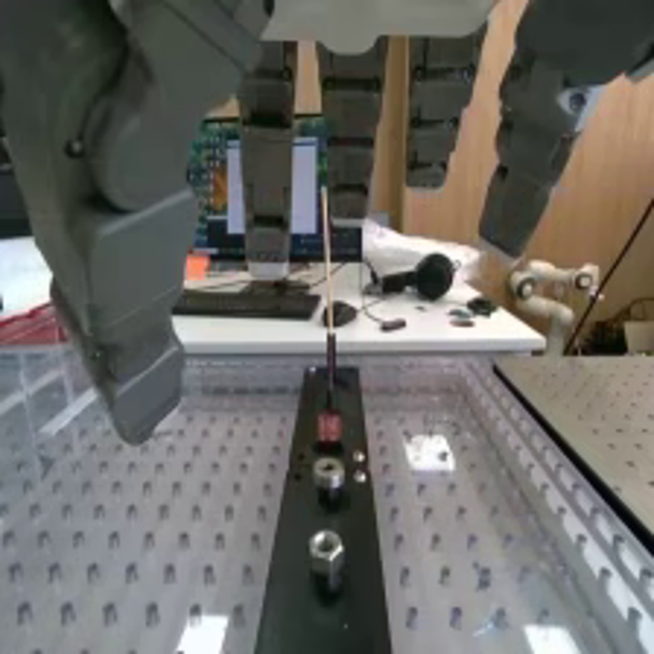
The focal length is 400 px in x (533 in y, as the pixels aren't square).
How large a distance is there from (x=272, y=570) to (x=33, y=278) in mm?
1320

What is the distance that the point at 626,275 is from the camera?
2826 mm

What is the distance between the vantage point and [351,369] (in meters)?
0.510

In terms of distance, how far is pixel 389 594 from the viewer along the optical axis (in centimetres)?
23.4

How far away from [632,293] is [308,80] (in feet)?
8.392

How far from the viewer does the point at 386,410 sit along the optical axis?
0.428 metres

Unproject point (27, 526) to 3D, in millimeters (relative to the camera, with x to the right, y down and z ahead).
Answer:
(-216, 108, 282)

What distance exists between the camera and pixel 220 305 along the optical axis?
1.057 meters

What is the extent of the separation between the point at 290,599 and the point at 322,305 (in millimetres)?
893

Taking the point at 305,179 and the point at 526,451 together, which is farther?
the point at 305,179

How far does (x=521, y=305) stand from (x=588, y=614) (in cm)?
261.2

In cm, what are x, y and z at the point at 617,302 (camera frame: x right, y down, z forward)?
(206.3, -12.7, 285.8)

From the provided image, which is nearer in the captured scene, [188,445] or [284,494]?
[284,494]

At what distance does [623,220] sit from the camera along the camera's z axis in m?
2.758

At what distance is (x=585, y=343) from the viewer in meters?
2.939

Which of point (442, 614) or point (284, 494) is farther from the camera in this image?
point (284, 494)

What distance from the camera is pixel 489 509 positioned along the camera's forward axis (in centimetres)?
29.5

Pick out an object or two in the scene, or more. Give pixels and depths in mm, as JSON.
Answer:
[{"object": "long black strip", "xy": [348, 620], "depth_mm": 211}]
